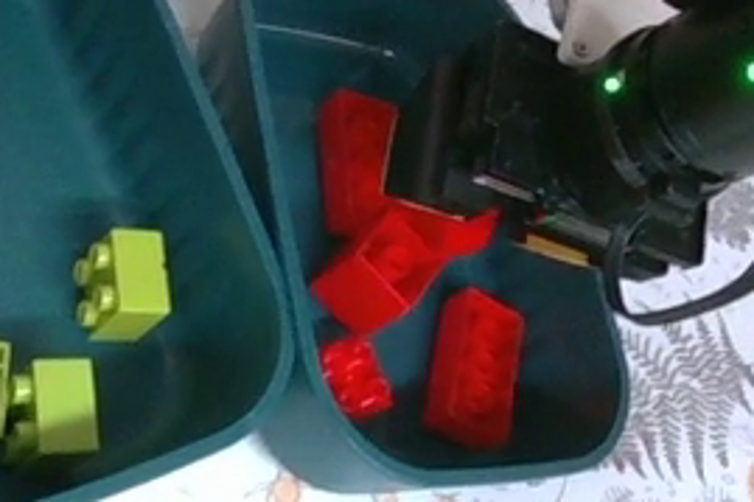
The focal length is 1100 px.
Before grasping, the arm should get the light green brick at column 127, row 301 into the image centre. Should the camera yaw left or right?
left
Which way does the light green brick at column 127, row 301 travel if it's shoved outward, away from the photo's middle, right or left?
left
